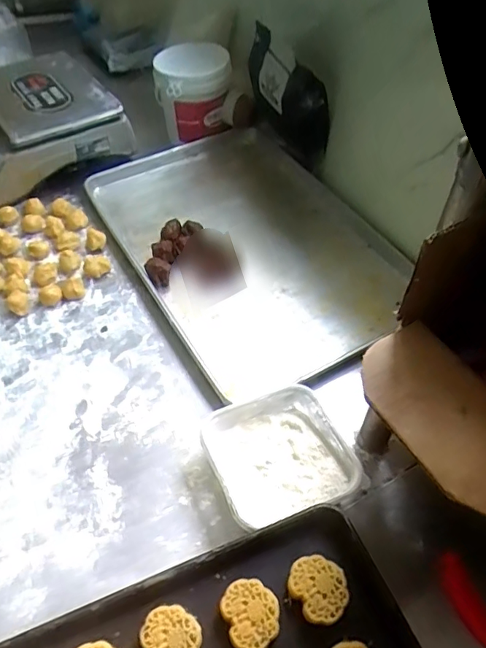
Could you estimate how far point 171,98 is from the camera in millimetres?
954

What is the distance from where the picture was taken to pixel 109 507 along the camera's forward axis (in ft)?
2.005

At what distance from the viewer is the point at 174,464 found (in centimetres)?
64.3

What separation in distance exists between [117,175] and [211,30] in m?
0.386

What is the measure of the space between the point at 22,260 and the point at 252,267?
0.383 m

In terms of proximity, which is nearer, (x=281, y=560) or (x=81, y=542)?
(x=281, y=560)

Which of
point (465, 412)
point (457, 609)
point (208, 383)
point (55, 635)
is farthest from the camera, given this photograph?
point (208, 383)

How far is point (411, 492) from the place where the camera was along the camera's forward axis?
0.621 meters

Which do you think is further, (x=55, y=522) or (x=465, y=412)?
(x=55, y=522)

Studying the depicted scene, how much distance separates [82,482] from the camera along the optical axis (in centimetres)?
62.8

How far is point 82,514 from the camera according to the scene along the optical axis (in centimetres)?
60.4

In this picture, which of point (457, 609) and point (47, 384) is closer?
point (457, 609)

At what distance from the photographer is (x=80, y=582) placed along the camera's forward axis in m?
0.560

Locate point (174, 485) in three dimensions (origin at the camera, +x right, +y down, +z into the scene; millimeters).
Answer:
(-86, 201, 627)

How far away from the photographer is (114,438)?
67.2cm

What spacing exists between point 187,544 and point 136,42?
3.617ft

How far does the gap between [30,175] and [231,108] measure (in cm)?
42.1

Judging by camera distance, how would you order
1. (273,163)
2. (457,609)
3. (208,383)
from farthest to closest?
(273,163)
(208,383)
(457,609)

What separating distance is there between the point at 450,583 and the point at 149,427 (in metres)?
0.405

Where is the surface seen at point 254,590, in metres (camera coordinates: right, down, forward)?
(0.011, 0.257, 0.486)

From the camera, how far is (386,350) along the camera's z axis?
1.205 feet

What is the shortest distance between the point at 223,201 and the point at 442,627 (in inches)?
29.39

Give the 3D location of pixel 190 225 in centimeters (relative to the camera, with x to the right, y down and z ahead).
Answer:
(-9.4, -17.4, 89.5)
